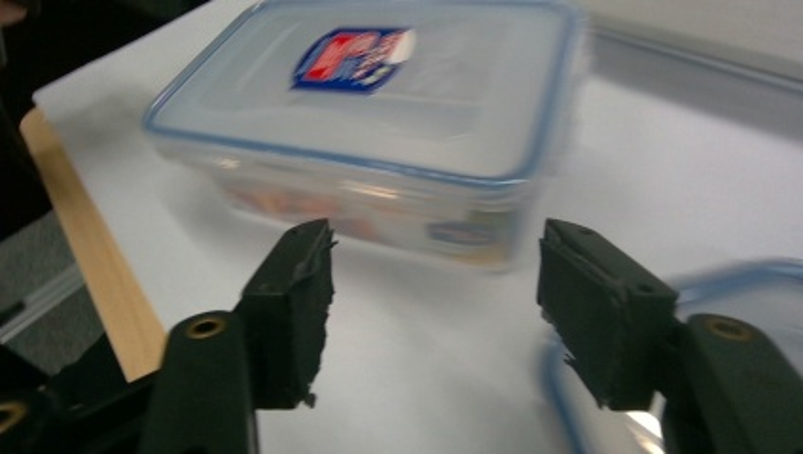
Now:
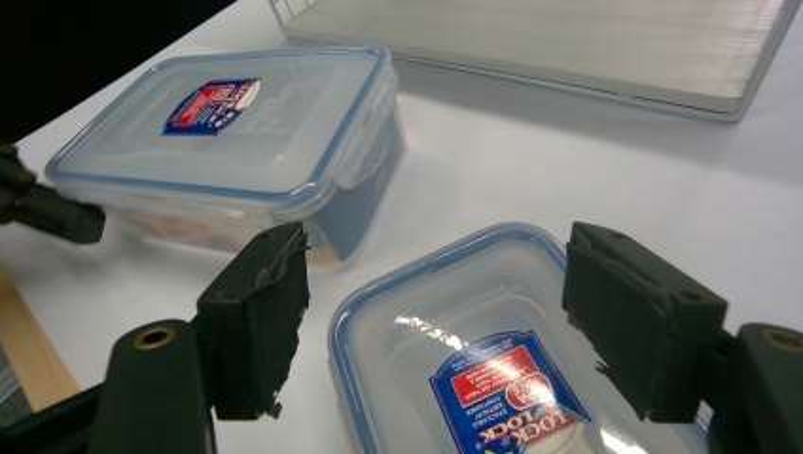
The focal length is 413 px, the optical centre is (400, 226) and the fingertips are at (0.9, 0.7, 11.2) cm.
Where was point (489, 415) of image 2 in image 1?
out of view
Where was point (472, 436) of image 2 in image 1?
out of view
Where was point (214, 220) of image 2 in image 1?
[365, 201]
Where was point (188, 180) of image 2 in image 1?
[336, 150]
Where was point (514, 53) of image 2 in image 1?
[710, 30]
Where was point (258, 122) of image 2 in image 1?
[423, 84]
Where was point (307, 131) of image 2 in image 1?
[497, 102]
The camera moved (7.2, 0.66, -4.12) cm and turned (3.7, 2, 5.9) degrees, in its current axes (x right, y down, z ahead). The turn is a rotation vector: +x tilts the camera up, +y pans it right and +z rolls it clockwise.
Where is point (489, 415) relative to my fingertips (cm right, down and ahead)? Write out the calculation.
In image 1: out of view, so can't triangulate
Depth by eye ≈ 11.9 cm
Right of the camera = (x - centre x) · depth / focal length = (489 - 400) · 11.9 / 413 = 2.6 cm
Down from the camera = (y - centre y) · depth / focal length = (415 - 226) · 11.9 / 413 = 5.4 cm
Offset = (right, down, depth) - fingertips = (2.6, 5.4, 11.9) - (0.9, 0.7, 11.2) = (1.7, 4.7, 0.7) cm
Between the fingers? no
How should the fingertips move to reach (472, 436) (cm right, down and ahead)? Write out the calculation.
In image 1: out of view, so can't triangulate
Depth by eye ≈ 11.7 cm
Right of the camera = (x - centre x) · depth / focal length = (472 - 400) · 11.7 / 413 = 2.0 cm
Down from the camera = (y - centre y) · depth / focal length = (436 - 226) · 11.7 / 413 = 5.9 cm
Offset = (right, down, depth) - fingertips = (2.0, 5.9, 11.7) - (0.9, 0.7, 11.2) = (1.1, 5.2, 0.5) cm
Between the fingers? no
